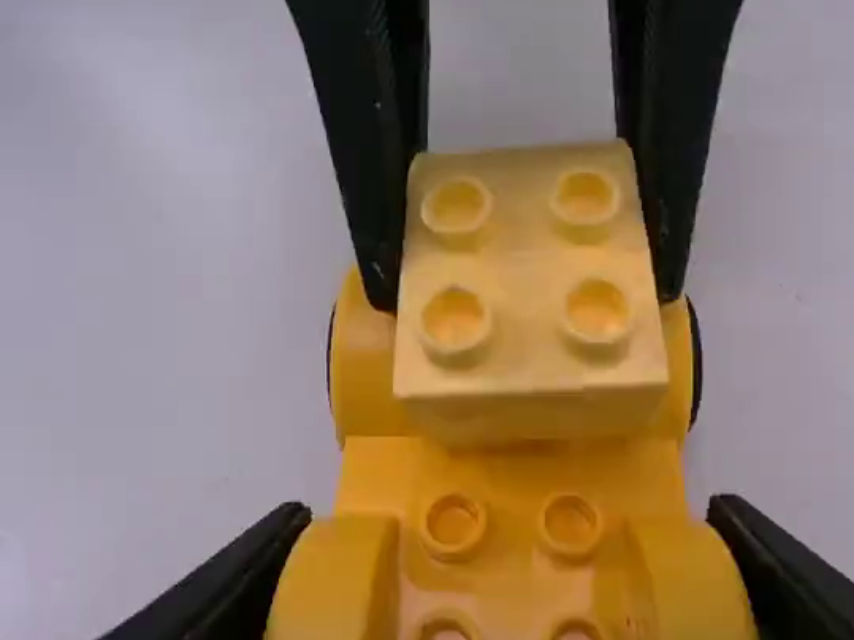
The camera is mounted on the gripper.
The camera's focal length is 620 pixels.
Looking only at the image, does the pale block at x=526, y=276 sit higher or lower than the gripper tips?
higher
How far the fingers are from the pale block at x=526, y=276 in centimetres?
4.1
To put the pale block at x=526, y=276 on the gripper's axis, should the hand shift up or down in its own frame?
up
